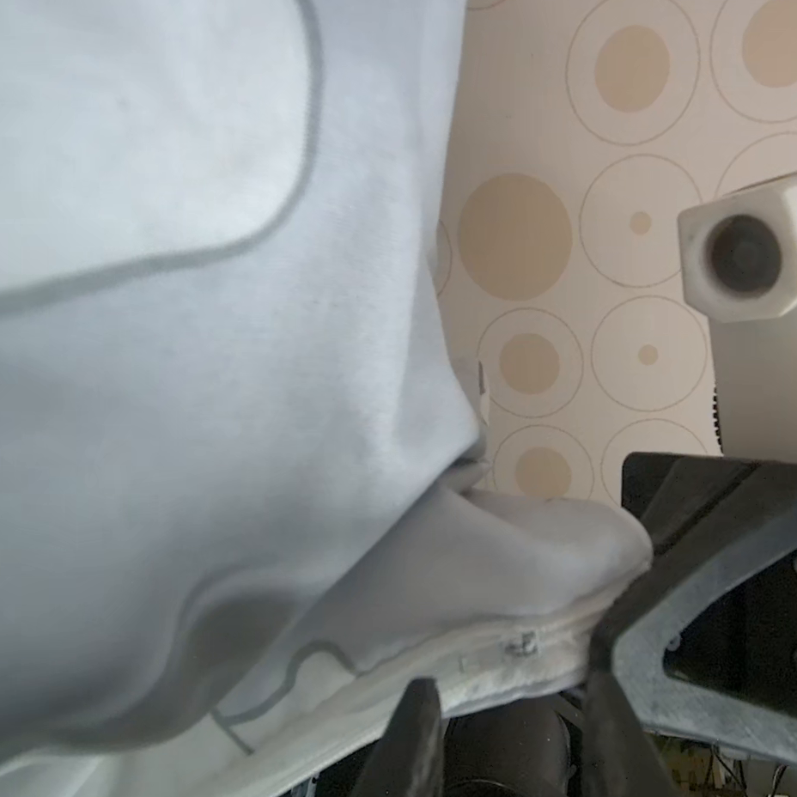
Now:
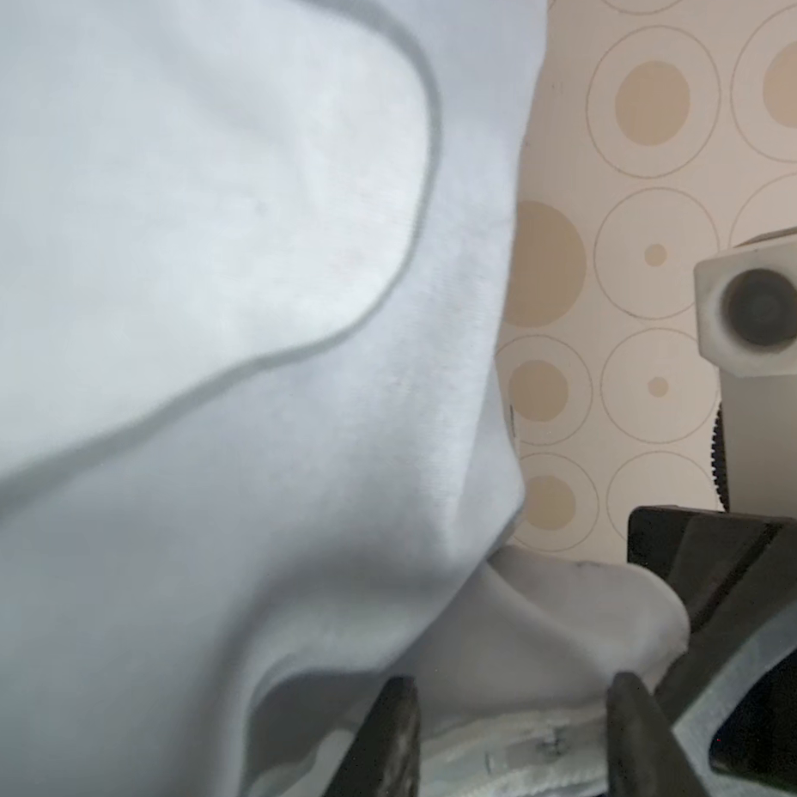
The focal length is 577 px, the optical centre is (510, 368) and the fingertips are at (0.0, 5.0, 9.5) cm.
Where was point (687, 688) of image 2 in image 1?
[644, 600]
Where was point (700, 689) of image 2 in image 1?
[656, 601]
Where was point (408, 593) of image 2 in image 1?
[351, 506]
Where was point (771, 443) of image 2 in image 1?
[757, 389]
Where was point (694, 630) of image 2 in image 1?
[658, 553]
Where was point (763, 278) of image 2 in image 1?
[742, 224]
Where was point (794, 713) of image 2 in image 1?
[768, 639]
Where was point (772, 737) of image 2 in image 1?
[747, 661]
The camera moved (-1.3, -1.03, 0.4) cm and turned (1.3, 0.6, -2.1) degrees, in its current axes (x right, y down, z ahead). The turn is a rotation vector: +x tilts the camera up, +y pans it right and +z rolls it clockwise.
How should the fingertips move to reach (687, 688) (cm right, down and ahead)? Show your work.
In image 1: (644, 600)
Lens distortion: small
Without the rotation = (644, 600) rotated by (-1.3, -0.6, 2.1) degrees = (630, 619)
Shift in y = 619 − 688 = -69 px
Pixels from centre = 619 − 368 = 251 px
Depth = (focal length × move down − pixels from centre × move ahead) / shift = (577 × (-1.03) − 251 × 0.4) / (-69) = (-594.31 − 100.4) / (-69) = -694.71 / (-69) = 10.1 cm
Right of the camera ≈ 3.1 cm
Down from the camera ≈ 5.2 cm
From the fingertips = (right, down, depth) − fingertips = (3.1, 5.2, 10.1) − (0.0, 5.0, 9.5) = (3.1, 0.2, 0.6) cm
Between the fingers? maybe
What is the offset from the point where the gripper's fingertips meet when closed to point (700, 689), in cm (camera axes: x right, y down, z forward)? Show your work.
In image 1: (656, 601)
Lens distortion: small
Without the rotation = (656, 601) rotated by (-1.3, -0.6, 2.1) degrees = (642, 621)
Shift in y = 621 − 689 = -68 px
Pixels from centre = 621 − 368 = 253 px
Depth = (focal length × move down − pixels from centre × move ahead) / shift = (577 × (-1.03) − 253 × 0.4) / (-68) = (-594.31 − 101.2) / (-68) = -695.51 / (-68) = 10.2 cm
Right of the camera ≈ 3.4 cm
Down from the camera ≈ 5.3 cm
From the fingertips = (right, down, depth) − fingertips = (3.4, 5.3, 10.2) − (0.0, 5.0, 9.5) = (3.4, 0.3, 0.7) cm
Between the fingers? maybe
